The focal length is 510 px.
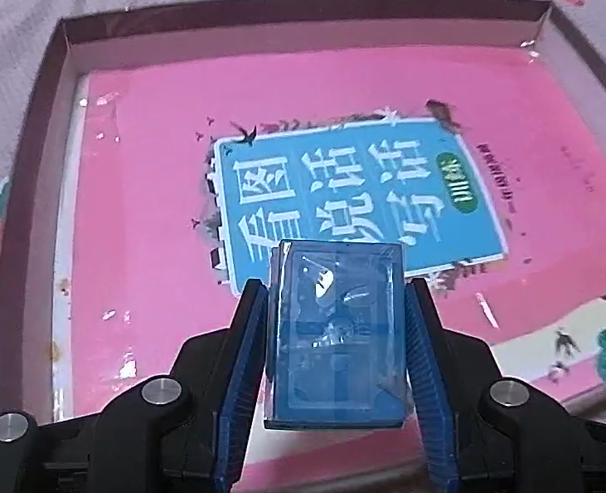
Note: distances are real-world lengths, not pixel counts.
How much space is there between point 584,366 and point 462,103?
0.16 m

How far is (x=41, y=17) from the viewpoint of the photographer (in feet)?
0.86

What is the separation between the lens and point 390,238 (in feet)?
0.72

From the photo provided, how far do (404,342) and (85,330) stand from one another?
0.441 feet

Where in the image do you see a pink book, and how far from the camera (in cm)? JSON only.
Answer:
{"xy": [151, 243], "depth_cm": 21.1}

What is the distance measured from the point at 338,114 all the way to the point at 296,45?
54 mm

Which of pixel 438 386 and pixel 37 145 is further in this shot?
pixel 37 145

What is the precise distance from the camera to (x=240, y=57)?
0.883 ft

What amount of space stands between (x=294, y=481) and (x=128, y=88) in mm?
207

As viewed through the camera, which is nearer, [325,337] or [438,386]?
[438,386]

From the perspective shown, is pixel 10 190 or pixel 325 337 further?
pixel 10 190

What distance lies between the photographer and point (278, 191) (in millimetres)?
226

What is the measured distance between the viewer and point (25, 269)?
0.583 ft

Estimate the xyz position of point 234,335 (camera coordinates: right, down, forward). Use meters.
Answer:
(-0.014, 0.018, 0.100)

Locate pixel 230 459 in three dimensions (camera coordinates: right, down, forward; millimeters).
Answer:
(-11, 33, 74)

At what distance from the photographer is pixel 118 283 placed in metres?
0.20

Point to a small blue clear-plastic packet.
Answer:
(337, 334)

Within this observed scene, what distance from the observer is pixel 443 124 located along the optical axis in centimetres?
25.6

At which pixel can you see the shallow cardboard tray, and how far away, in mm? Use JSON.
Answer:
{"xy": [27, 185], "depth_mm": 190}

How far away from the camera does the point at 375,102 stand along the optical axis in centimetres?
26.1
